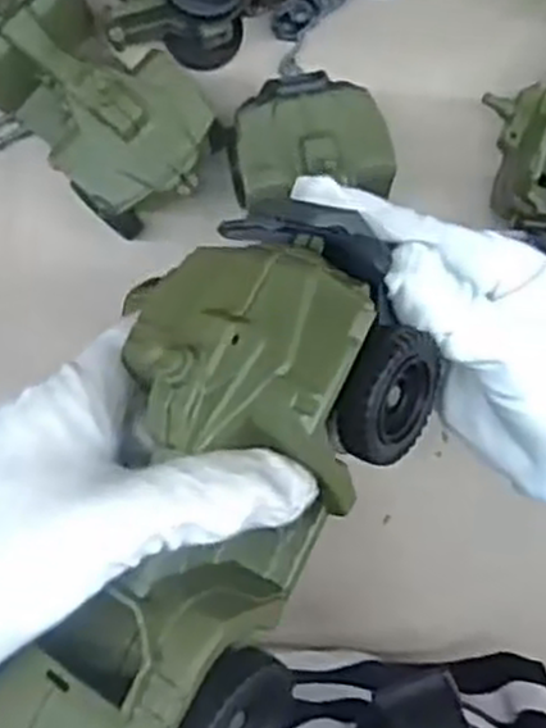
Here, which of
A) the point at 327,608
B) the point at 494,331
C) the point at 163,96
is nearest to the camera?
the point at 494,331

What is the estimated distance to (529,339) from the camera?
1.104 feet

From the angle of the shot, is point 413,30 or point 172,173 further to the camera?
point 413,30

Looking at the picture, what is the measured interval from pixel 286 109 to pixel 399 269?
22.6cm

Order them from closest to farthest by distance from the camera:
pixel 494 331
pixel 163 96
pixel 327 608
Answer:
pixel 494 331
pixel 163 96
pixel 327 608

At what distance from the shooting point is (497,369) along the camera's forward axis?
321 millimetres

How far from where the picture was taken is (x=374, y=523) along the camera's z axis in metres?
0.561

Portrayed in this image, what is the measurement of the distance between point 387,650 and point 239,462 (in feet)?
1.014

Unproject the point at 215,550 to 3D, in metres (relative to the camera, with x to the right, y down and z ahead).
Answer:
(-0.018, 0.060, 0.316)

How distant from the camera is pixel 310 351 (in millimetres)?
287

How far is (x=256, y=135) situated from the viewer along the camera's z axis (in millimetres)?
508

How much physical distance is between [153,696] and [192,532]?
0.151ft

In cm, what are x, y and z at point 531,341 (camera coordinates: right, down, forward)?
(8.8, -0.8, 33.7)

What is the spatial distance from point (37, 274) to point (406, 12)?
0.884ft

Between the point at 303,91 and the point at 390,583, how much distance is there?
0.274m

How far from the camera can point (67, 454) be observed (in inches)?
11.22

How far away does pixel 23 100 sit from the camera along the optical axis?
53.8cm

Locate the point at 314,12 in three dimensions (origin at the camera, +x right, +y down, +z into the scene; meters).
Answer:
(0.024, -0.200, 0.565)

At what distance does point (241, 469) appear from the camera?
284 millimetres

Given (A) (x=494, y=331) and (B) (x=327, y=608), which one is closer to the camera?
(A) (x=494, y=331)

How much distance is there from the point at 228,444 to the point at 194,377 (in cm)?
2.3

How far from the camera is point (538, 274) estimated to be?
0.340m

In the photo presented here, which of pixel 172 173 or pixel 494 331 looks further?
pixel 172 173
